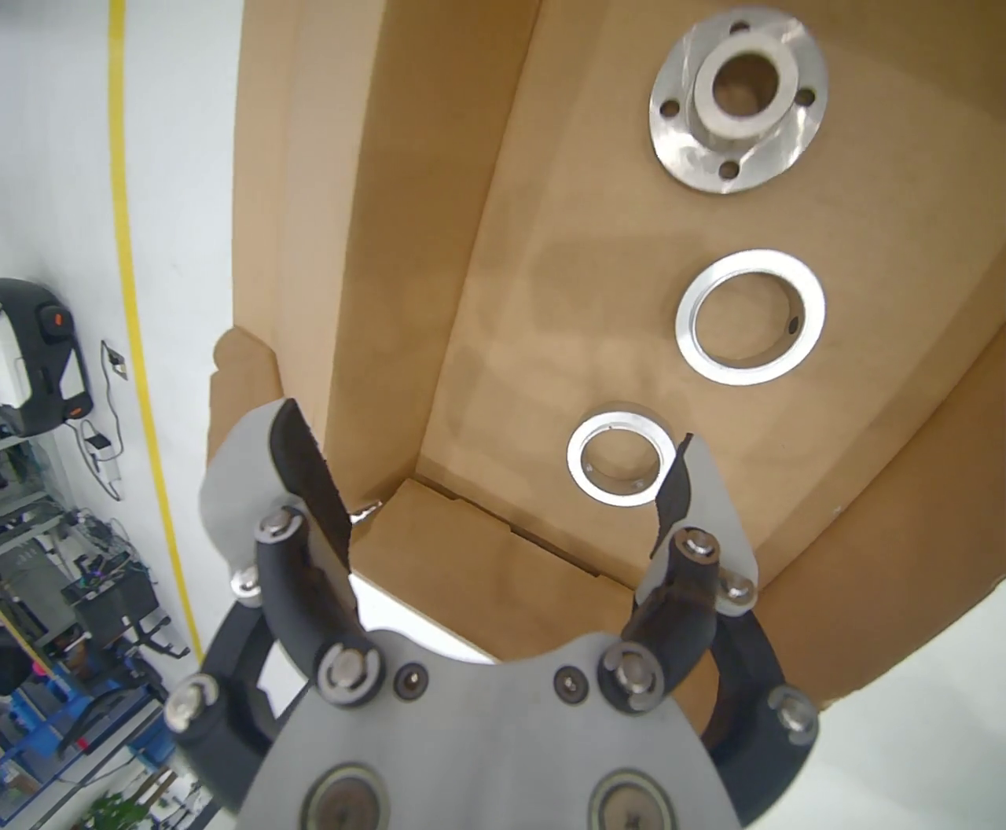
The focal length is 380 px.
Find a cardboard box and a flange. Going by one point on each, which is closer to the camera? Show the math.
Cardboard box: at (469, 251), depth ≈ 17.4 cm
Flange: at (710, 148), depth ≈ 12.1 cm
Comparison: 12.1 < 17.4
Answer: flange
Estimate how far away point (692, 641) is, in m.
0.064
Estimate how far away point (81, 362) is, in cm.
167.1
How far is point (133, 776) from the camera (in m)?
2.909
